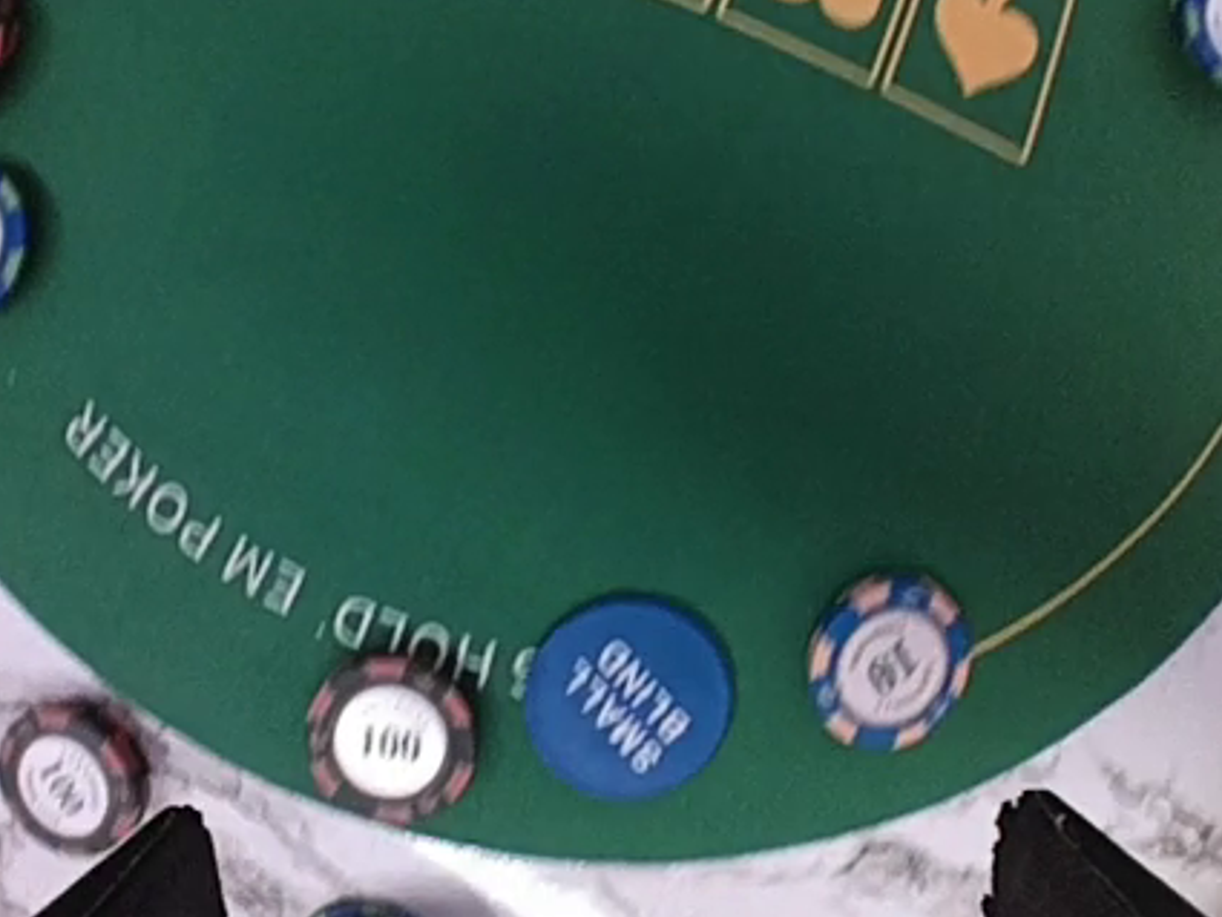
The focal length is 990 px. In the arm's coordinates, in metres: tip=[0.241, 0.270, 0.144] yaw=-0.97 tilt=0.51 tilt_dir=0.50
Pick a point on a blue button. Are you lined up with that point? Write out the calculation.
Blue button: at (628, 705)
Where the gripper would land: (574, 628)
Offset right in the picture ≈ 0.012 m
Offset up in the picture ≈ -0.019 m
Picture right, in the arm's axes = (cos(yaw), sin(yaw)) = (cos(-0.97), sin(-0.97)) = (0.565, -0.825)
Picture up, in the arm's axes = (-sin(yaw), cos(yaw)) = (0.825, 0.565)
Move = offset right × picture right + offset up × picture up = 0.012 × (0.565, -0.825) + (-0.019) × (0.825, 0.565) = (-0.009, -0.021) m
New position = tip + move = (0.241, 0.270) + (-0.009, -0.021) = (0.232, 0.249) m
Distance to move = √((-0.009)² + (-0.021)²) = 0.023 m
Lined up (within 0.02 m)? 0.023 ≥ 0.02, so no
